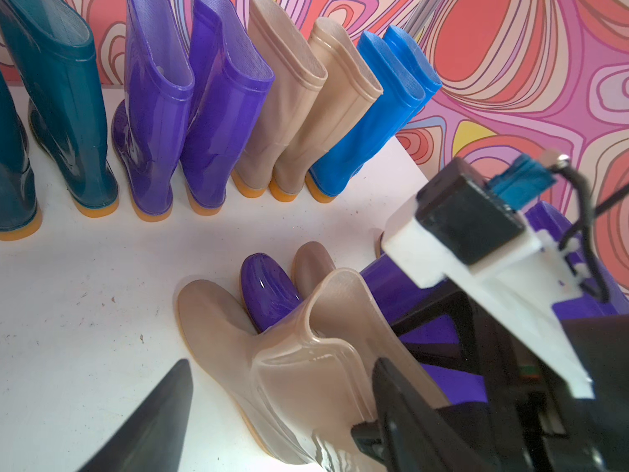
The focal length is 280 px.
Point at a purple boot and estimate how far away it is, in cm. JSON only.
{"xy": [234, 76], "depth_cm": 28.2}
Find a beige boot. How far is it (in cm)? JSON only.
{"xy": [352, 90], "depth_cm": 38.7}
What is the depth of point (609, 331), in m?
0.12
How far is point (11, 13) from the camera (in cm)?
23.2
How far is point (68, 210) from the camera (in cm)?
41.5
